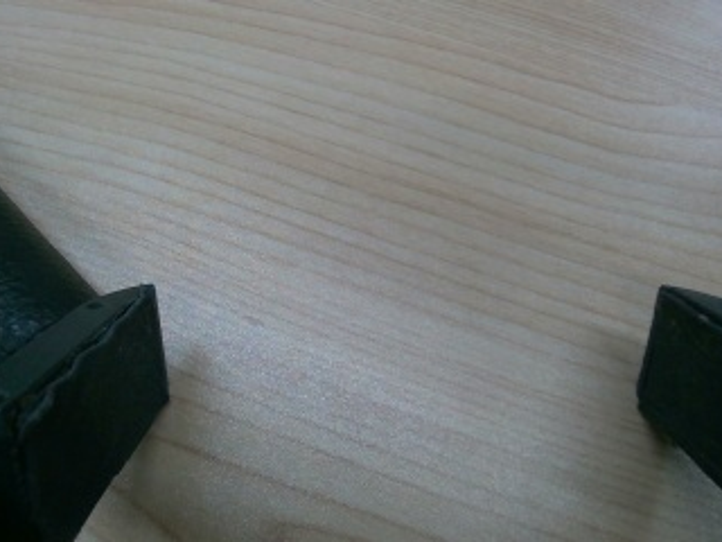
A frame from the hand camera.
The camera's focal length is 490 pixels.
<question>The spot at (350, 48) — depth (cm)? A rough figure will do. Say it as you would aloud.</question>
<answer>fourteen centimetres</answer>
<question>Camera-to-spot at (240, 328) range (cm)? A rough figure will do. Say it as you would aloud.</question>
<answer>ten centimetres</answer>
<question>Where along the depth axis is the spot at (364, 355), counting from the camera (cm)? A rough figure will do. Say it as you would aloud.</question>
<answer>ten centimetres</answer>
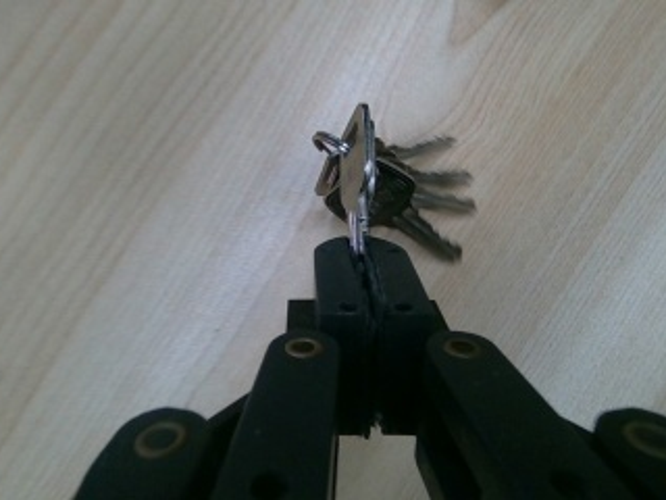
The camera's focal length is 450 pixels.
<question>The spot at (615, 342) — depth (cm)? A rough figure will do. Say it as you would aloud.</question>
<answer>fifteen centimetres</answer>
<question>Camera-to-spot at (621, 144) range (cm)? A rough figure will do. Say it as you would aloud.</question>
<answer>sixteen centimetres</answer>
<question>Where along the depth axis is the spot at (575, 82), counting from the camera (cm)? A rough figure will do. Say it as you would aloud.</question>
<answer>sixteen centimetres</answer>
